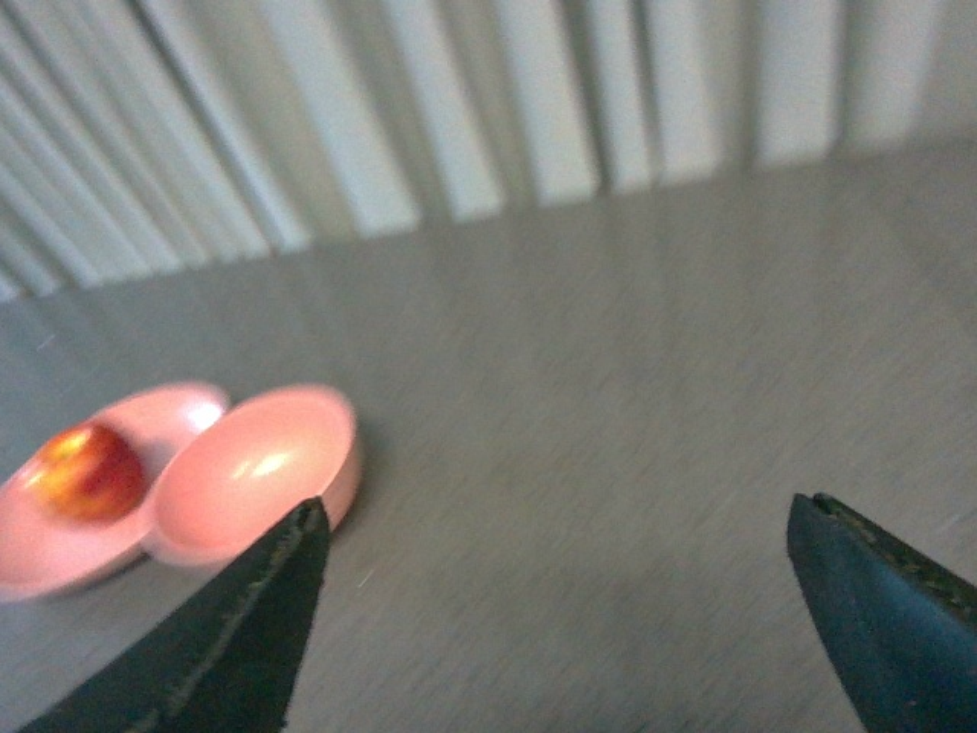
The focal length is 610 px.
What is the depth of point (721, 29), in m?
0.561
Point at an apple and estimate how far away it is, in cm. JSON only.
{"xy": [90, 469], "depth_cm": 42.1}
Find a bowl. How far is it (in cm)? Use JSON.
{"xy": [258, 472], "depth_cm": 43.4}
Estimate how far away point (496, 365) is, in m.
0.484
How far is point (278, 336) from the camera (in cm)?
61.9
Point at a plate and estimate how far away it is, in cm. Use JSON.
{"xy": [46, 553], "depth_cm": 44.8}
